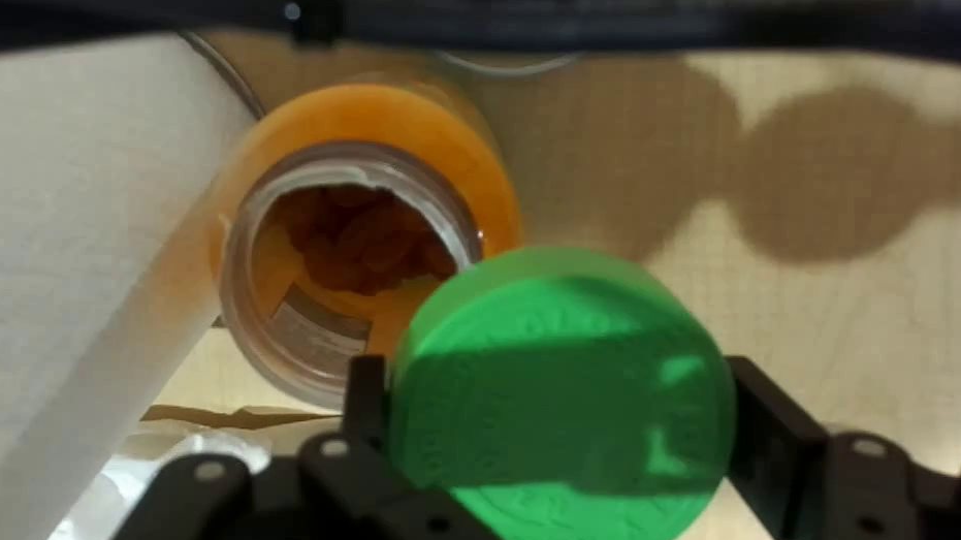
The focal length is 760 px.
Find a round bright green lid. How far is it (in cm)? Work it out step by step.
Position in the image: (562, 386)
Endpoints: (423, 306), (710, 497)
Span in pixels = √((710 - 423)² + (497 - 306)²) = 345 px
Real span ≈ 6.8 cm
Distance = focal length · real span / span in pixels = 760 · 6.8 / 345 = 15.0 cm
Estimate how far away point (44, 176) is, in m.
0.177
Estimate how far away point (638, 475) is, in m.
0.150
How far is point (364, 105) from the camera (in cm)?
19.7
